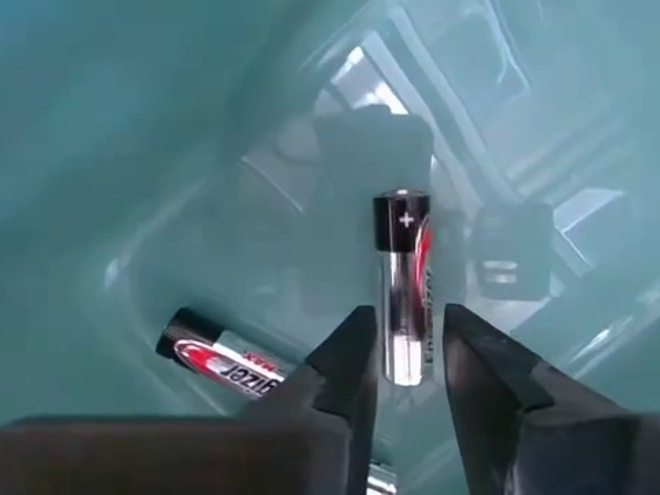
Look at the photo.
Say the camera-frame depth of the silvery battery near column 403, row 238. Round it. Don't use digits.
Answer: eleven centimetres
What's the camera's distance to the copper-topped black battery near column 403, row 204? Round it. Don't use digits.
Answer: ten centimetres
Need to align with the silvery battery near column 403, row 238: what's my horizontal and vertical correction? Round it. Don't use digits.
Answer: zero centimetres left; two centimetres up
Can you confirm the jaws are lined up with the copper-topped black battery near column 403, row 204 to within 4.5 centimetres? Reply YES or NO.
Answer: YES
